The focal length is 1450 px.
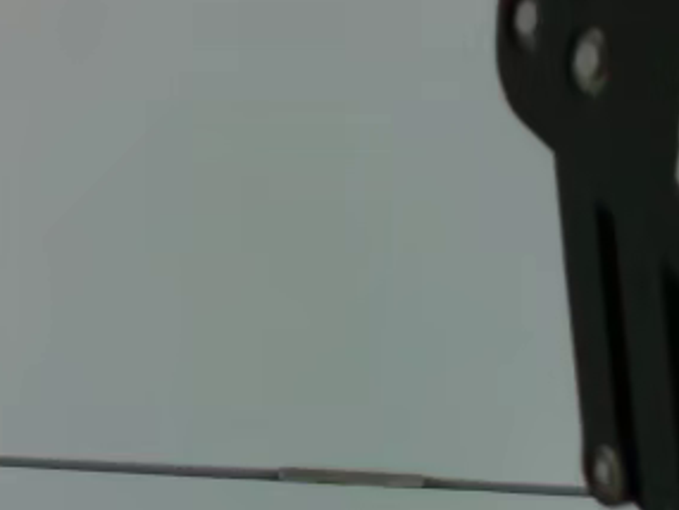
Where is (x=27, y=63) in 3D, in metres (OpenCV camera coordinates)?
(-0.097, -0.060, 0.449)

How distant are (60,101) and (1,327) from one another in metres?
0.073

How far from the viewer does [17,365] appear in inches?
17.53

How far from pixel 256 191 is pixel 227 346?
49 mm

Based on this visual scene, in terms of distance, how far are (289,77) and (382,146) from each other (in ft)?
0.117

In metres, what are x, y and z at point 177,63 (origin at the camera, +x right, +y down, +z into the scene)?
(-0.050, -0.059, 0.453)

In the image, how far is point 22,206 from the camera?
44.7 cm

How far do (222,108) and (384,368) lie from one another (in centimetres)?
9.5

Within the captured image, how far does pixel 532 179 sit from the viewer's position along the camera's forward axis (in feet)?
1.511

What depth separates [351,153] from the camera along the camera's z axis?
456 millimetres

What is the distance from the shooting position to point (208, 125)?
1.485ft

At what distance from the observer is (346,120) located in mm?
456

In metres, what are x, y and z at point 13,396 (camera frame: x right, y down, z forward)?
(-0.102, 0.044, 0.445)

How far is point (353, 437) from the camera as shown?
45.2cm

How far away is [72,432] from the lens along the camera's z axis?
445mm

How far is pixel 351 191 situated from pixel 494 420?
3.30 inches

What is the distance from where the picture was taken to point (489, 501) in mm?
454

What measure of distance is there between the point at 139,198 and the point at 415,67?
0.094 metres
